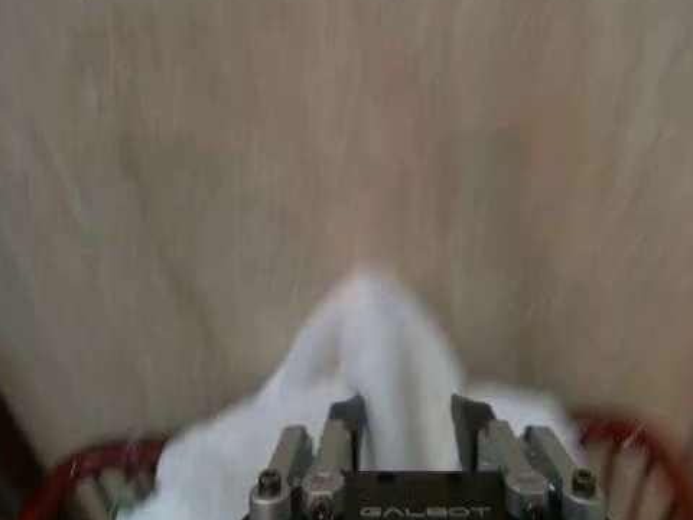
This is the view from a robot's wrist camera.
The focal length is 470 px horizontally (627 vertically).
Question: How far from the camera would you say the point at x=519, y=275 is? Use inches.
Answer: 10.8 in

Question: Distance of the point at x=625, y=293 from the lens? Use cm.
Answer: 27.4 cm

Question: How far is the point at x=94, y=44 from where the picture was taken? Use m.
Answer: 0.236 m

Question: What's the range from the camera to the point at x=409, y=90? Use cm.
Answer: 23.4 cm

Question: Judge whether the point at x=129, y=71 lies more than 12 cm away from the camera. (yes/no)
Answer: Yes

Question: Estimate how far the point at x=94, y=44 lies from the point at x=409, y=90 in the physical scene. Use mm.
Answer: 153 mm

